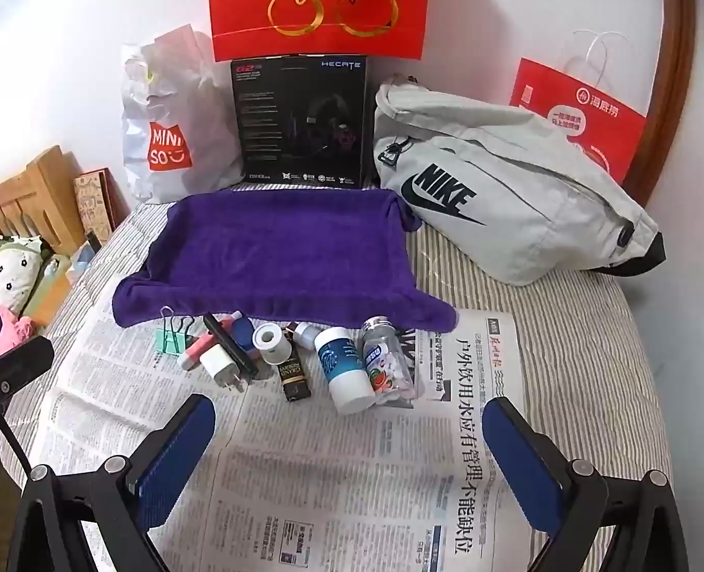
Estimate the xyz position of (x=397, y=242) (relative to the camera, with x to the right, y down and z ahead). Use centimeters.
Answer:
(5.6, -5.4, 38.5)

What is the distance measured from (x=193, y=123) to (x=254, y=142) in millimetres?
118

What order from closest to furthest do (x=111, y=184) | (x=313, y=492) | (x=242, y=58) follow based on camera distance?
1. (x=313, y=492)
2. (x=242, y=58)
3. (x=111, y=184)

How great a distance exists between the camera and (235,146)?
1.626ft

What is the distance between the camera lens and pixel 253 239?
1.400 ft

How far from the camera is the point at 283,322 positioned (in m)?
0.337

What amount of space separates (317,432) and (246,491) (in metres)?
0.083

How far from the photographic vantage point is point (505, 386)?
28.2 centimetres

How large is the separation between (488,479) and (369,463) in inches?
4.32

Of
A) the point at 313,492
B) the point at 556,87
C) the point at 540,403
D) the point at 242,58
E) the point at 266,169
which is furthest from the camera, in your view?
the point at 266,169

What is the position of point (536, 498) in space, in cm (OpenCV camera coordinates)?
(5.0, 5.6, 6.0)

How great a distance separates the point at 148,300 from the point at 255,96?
345 millimetres

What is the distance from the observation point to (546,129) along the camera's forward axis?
30.0 cm

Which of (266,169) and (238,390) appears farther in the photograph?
(266,169)

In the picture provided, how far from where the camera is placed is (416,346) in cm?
31.9

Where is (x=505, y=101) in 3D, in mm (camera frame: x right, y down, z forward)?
(276, -338, 452)

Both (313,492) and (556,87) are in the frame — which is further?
(556,87)

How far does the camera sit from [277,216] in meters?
0.462

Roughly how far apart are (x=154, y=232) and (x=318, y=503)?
18.80 inches

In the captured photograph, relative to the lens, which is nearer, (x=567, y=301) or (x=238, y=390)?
(x=238, y=390)

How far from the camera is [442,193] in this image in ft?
1.306

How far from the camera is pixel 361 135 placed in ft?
1.503

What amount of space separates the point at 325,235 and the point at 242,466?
310mm
